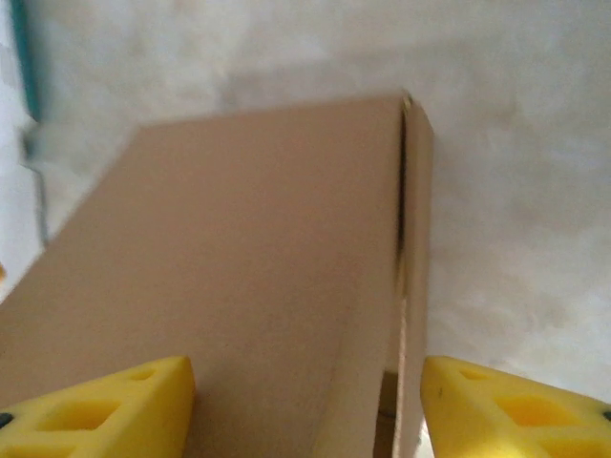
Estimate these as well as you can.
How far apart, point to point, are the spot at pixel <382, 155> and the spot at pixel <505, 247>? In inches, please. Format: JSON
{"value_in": 3.4}
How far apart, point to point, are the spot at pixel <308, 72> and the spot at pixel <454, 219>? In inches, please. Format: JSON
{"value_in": 4.5}
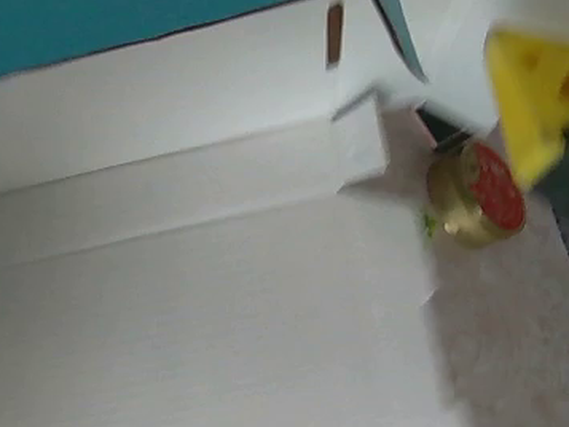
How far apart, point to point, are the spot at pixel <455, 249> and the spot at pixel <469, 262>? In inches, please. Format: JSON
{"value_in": 0.8}
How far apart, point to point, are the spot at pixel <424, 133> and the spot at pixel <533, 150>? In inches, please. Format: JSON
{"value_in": 19.6}
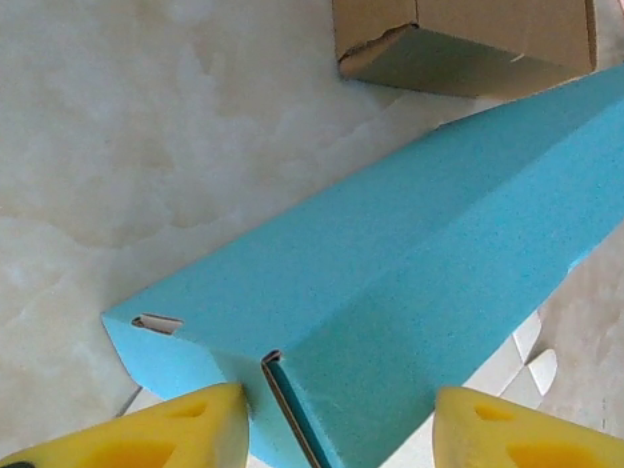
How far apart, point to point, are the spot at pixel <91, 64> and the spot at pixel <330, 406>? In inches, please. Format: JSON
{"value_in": 6.4}
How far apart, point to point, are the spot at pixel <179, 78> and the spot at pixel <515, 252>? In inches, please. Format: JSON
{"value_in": 6.0}
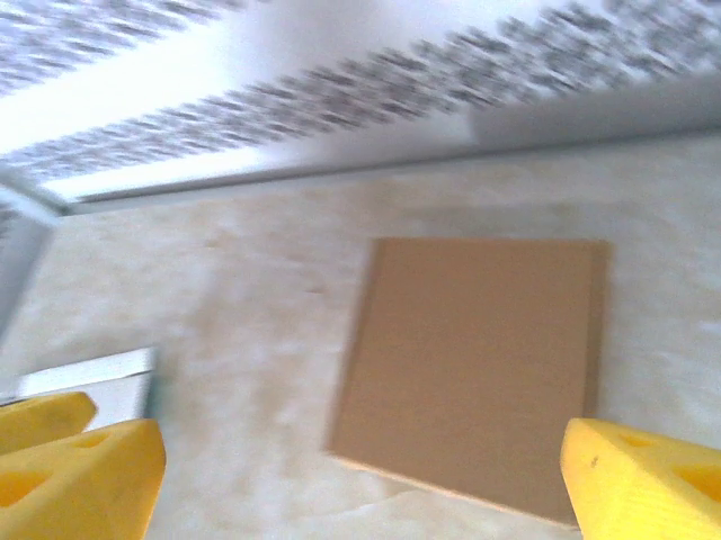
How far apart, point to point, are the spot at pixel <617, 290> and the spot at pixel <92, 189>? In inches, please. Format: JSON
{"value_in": 26.5}
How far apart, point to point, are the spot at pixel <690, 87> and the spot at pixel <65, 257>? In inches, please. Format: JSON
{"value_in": 28.4}
